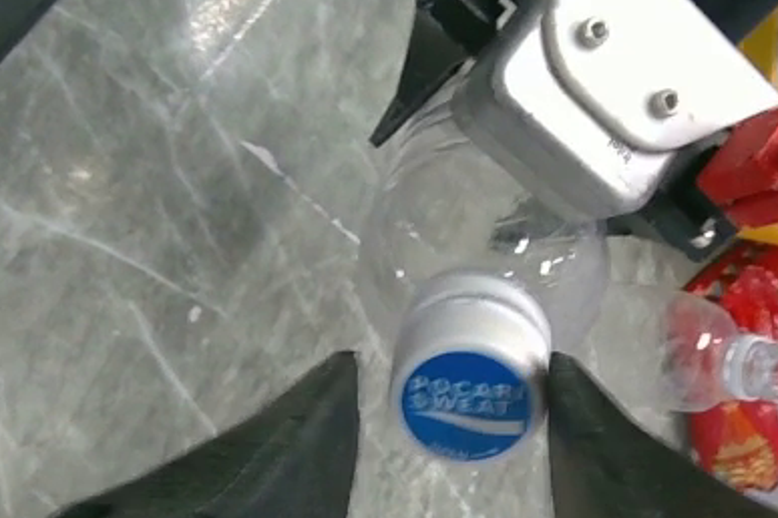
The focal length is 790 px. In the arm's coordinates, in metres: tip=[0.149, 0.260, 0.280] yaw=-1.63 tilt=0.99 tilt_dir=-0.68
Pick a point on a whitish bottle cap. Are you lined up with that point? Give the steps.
Whitish bottle cap: pixel (473, 348)
Where the gripper would land, going straight down: (448, 372)
Gap right in the image ≈ 0.000 m
Gap up in the image ≈ 0.006 m
Image right, in the arm's axes = (cos(yaw), sin(yaw)) = (cos(-1.63), sin(-1.63)) = (-0.059, -0.998)
Image up, in the arm's axes = (-sin(yaw), cos(yaw)) = (0.998, -0.059)
Move = gap right · image right + gap up · image up = 0.000 · (-0.059, -0.998) + 0.006 · (0.998, -0.059) = (0.006, 0.000) m
New position = tip + move = (0.149, 0.260) + (0.006, 0.000) = (0.155, 0.260) m
Length of the move = √(0.006² + 0.000²) = 0.006 m
Lined up (within 0.02 m)? 0.006 < 0.02, so yes
